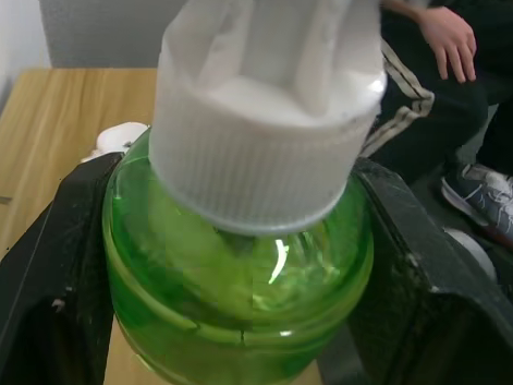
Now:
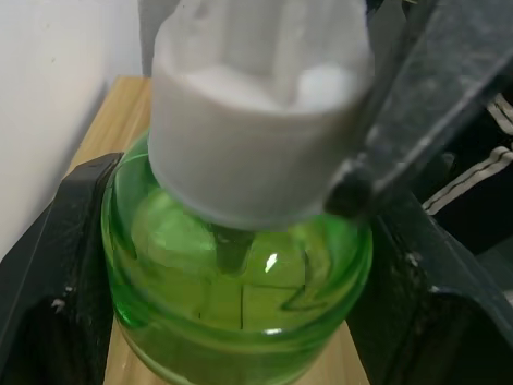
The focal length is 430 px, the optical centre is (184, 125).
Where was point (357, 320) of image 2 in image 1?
on the gripper
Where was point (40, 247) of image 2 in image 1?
on the gripper
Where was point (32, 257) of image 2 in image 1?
on the gripper
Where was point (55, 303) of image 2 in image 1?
on the gripper
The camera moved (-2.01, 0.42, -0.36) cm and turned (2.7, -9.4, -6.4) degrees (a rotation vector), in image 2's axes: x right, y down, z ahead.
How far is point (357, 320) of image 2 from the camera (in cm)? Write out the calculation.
In image 1: it moves with the camera, so can't triangulate
Depth by eye ≈ 7.2 cm
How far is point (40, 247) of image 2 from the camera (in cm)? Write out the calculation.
In image 1: it moves with the camera, so can't triangulate
Depth by eye ≈ 6.3 cm
